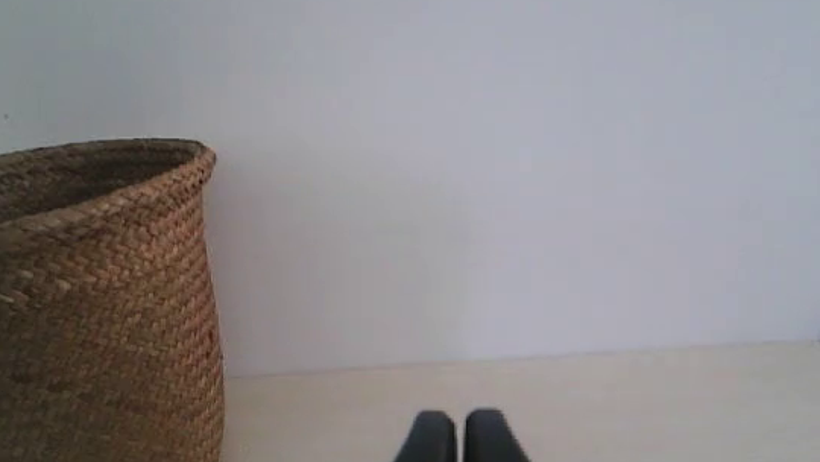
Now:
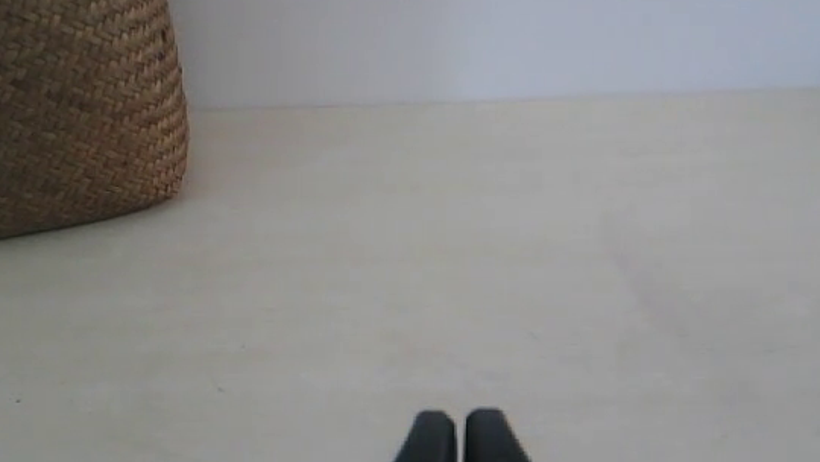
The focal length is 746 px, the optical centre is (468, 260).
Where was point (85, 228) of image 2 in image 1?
out of view
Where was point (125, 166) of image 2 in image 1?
[168, 456]
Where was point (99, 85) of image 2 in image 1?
[153, 390]
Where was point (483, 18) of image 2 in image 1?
[490, 292]
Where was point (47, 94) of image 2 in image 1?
[108, 402]
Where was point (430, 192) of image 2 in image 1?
hidden
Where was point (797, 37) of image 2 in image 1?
[774, 297]
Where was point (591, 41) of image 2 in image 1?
[587, 307]
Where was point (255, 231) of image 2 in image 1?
out of view
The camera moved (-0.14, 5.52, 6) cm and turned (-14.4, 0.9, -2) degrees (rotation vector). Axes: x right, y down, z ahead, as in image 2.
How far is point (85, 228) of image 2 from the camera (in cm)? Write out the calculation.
In image 1: out of view, so can't triangulate
Depth ~ 50.7 cm
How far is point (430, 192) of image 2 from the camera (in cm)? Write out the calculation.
In image 1: hidden, so can't triangulate
Depth ~ 54.1 cm
